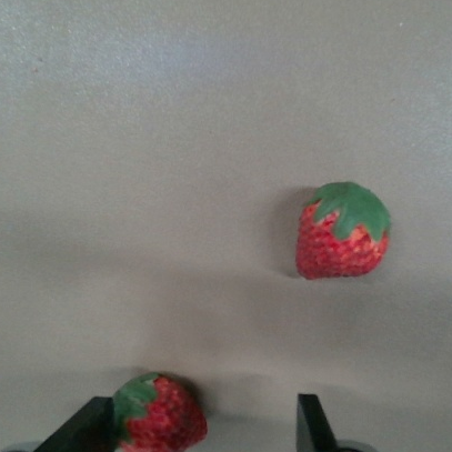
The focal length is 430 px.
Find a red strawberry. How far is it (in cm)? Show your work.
Position in the image: (160, 420)
Opposite edges: (118, 442), (190, 393)
Apparent size = sqrt((190 - 118)^2 + (442 - 393)^2) = 87 px
Actual size: about 3.1 cm
Distance from the camera = focal length * actual size / apparent size = 430 * 3.1 / 87 = 15.3 cm
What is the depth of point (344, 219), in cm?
13.1
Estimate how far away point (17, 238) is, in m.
0.160
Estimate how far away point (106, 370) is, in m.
0.170
